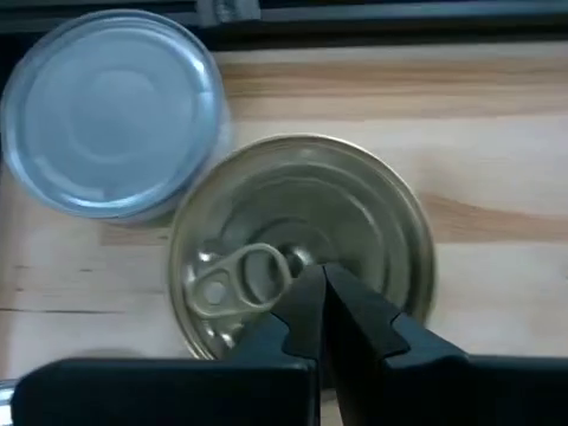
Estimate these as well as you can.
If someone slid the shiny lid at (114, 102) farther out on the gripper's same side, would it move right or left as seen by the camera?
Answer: Left
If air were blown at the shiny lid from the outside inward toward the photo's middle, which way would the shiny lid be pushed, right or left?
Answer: Right
